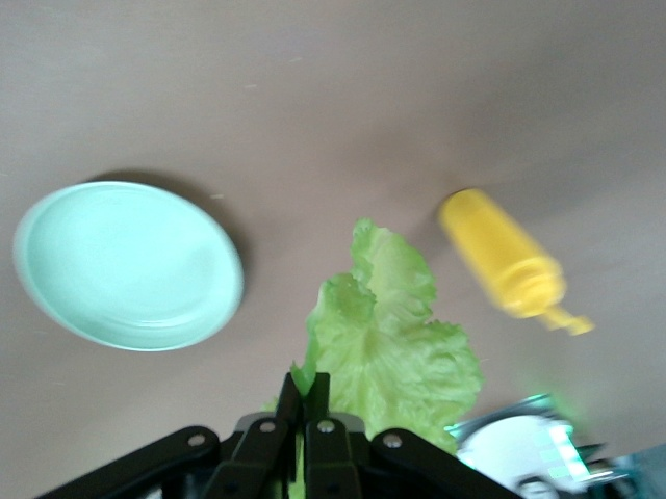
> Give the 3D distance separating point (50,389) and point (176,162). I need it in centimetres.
About 35.1cm.
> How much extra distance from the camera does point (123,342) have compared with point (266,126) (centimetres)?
About 8.3cm.
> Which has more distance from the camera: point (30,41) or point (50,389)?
Point (50,389).
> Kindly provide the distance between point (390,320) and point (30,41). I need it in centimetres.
About 33.7cm.
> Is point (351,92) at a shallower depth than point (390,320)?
No.
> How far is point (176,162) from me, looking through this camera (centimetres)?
About 35.9cm.
